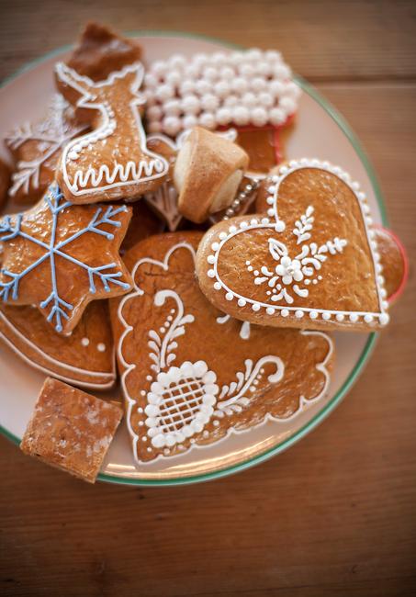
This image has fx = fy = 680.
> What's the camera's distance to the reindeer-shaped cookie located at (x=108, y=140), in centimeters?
33.7 cm
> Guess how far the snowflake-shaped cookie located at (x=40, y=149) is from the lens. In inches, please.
14.2 in
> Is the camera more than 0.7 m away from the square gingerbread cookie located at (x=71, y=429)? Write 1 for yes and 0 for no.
0
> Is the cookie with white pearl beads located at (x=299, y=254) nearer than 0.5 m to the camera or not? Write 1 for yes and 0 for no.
1
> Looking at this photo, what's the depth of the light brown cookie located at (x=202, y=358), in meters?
0.342 m
